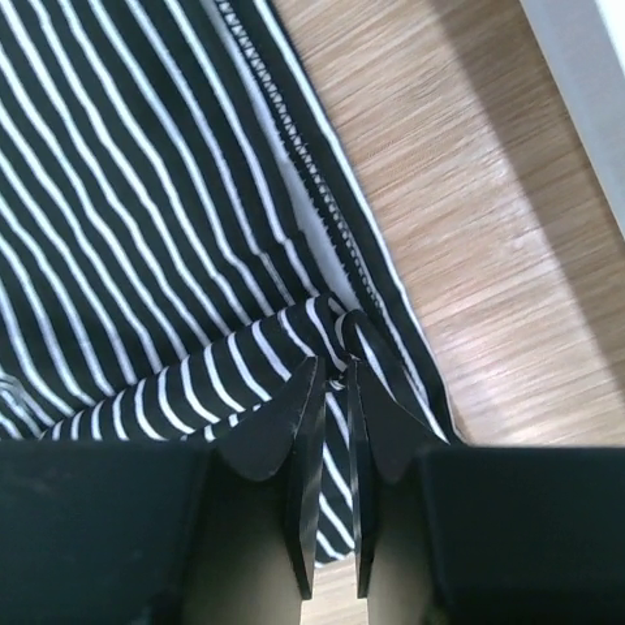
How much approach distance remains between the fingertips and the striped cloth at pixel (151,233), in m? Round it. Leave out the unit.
0.05
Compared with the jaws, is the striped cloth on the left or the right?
left
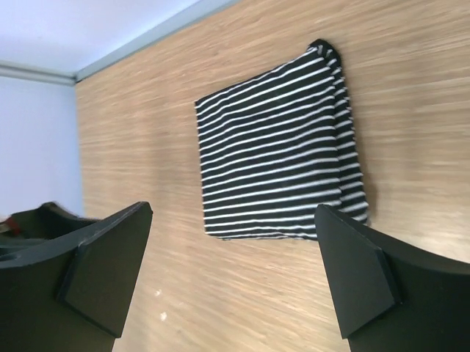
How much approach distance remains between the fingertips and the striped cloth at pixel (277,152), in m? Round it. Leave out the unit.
0.12
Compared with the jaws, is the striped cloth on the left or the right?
right
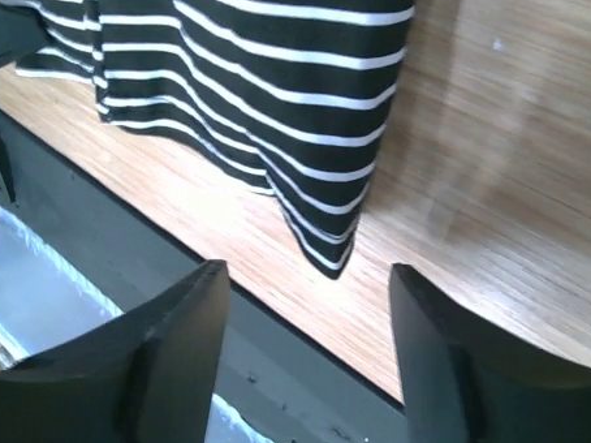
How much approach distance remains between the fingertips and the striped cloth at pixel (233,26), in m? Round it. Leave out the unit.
0.04
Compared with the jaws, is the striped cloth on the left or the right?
left
